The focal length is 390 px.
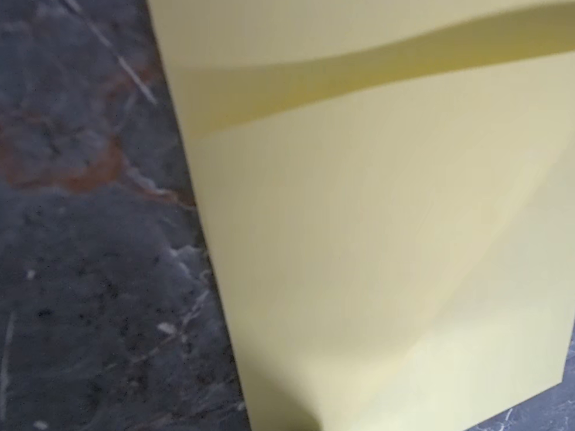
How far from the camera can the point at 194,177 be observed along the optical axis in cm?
6.4

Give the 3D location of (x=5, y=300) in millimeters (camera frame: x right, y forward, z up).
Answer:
(-43, 62, -12)

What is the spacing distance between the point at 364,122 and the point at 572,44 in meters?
0.046

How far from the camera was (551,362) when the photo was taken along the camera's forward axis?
0.117m

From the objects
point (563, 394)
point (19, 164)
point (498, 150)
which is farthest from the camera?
point (563, 394)

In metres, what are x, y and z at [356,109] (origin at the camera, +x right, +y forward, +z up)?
(0.012, 0.066, 0.016)

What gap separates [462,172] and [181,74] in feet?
0.178

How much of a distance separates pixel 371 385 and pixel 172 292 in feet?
0.174

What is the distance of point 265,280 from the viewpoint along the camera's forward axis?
7.3 cm

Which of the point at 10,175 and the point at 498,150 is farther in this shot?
the point at 498,150

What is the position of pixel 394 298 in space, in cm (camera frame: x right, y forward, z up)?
(2.3, 8.4, -1.7)

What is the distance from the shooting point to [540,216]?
0.091 meters

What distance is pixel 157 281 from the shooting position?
6.8cm

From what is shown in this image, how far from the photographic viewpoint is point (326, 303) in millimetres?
79

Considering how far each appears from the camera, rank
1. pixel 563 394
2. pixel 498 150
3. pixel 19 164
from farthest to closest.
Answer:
pixel 563 394 → pixel 498 150 → pixel 19 164

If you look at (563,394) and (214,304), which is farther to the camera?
(563,394)

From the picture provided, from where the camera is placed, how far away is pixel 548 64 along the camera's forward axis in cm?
7.5

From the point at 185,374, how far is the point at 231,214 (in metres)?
0.032

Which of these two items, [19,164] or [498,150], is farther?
[498,150]

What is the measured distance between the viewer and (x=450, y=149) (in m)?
0.074

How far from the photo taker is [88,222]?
0.062 m

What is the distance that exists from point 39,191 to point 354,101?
5.0cm
